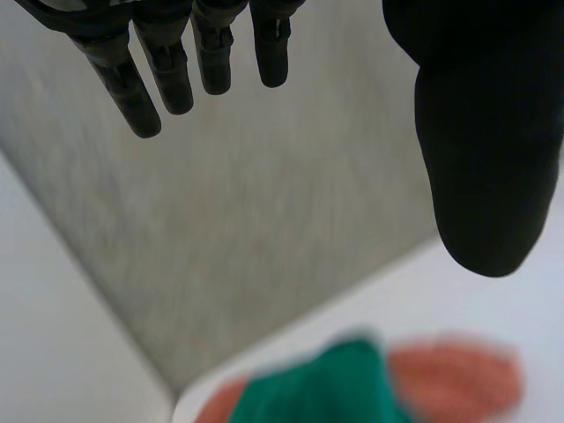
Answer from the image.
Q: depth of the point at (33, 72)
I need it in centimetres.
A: 52.5
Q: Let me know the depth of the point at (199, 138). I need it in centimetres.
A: 57.9
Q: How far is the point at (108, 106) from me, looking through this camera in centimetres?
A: 54.8
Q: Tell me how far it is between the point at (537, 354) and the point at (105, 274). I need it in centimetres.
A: 60.7
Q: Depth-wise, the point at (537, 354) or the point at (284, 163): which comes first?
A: point at (537, 354)
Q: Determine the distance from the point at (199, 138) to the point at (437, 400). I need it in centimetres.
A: 48.7
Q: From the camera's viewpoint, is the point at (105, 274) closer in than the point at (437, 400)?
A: No.
